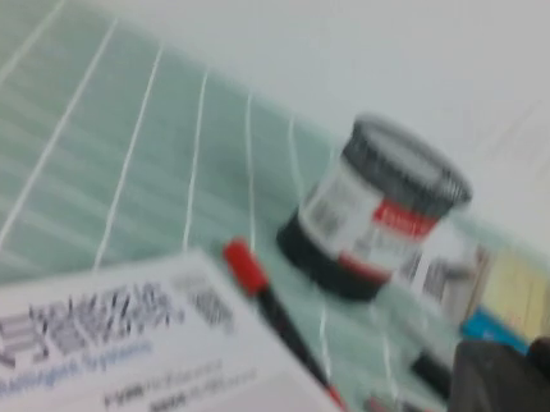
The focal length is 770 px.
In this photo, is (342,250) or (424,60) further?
(424,60)

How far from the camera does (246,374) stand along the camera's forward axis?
0.350 m

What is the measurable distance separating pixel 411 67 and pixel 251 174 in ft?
0.834

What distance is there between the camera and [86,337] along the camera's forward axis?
12.02 inches

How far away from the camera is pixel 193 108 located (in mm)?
601

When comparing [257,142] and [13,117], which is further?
[257,142]

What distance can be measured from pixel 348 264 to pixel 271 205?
0.091m

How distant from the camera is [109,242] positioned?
0.379 m

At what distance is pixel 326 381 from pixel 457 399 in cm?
27.0

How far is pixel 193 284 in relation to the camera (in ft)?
1.263

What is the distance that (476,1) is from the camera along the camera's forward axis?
711 mm

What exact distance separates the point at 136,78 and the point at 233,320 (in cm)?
26.7

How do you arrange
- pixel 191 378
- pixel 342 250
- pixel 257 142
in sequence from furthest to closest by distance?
1. pixel 257 142
2. pixel 342 250
3. pixel 191 378

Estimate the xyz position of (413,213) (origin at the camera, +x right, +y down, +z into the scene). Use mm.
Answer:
(79, 4, 449)

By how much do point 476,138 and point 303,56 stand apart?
0.188 meters

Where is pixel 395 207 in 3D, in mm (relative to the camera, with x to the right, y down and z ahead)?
(68, 1, 446)

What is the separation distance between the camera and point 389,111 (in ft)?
2.485

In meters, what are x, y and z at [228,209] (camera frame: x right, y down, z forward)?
(-0.029, 0.002, 0.486)

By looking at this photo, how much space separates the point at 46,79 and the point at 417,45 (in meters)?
0.369

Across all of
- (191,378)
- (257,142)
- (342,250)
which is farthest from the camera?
(257,142)

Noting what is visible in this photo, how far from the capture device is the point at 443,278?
23.62 inches

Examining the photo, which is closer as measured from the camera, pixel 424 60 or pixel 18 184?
pixel 18 184

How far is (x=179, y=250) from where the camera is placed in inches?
16.19
